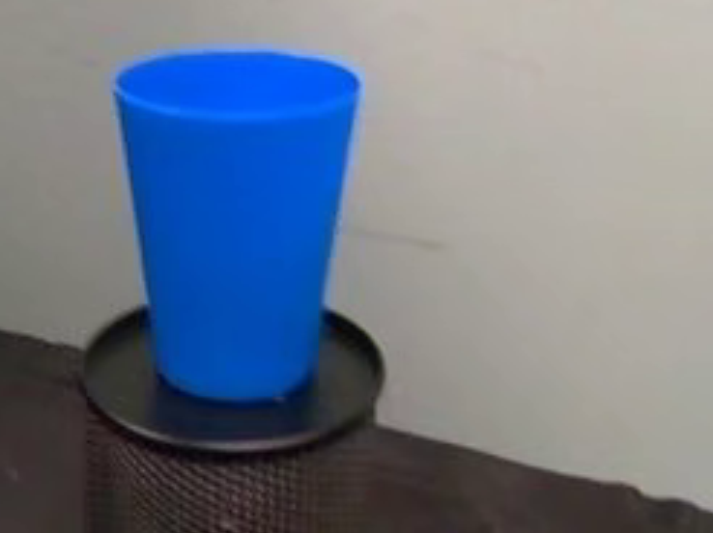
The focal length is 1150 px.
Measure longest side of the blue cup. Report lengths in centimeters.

approximately 9.4 centimeters

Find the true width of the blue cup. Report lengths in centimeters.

approximately 4.9 centimeters

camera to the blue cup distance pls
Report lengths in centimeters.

approximately 26.0 centimeters

